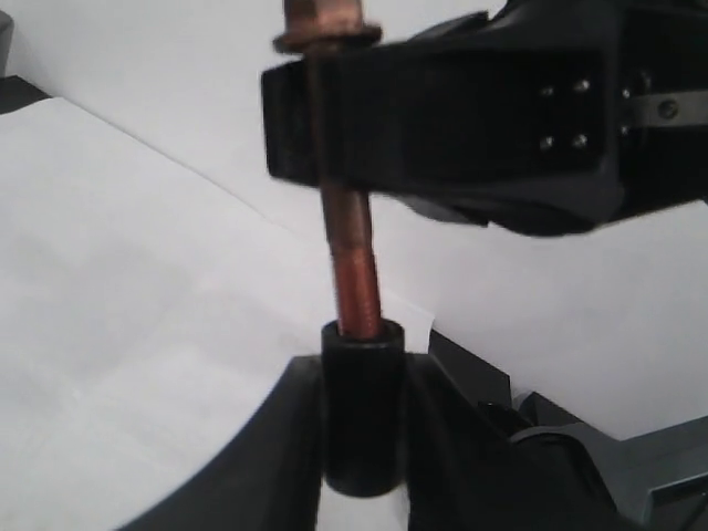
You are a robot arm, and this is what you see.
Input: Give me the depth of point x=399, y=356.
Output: 10.6 cm
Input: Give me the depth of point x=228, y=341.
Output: 54.5 cm
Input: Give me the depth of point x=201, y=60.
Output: 64.6 cm
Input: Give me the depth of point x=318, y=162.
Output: 10.2 cm
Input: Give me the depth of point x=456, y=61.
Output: 10.1 cm
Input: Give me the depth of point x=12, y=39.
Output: 71.3 cm
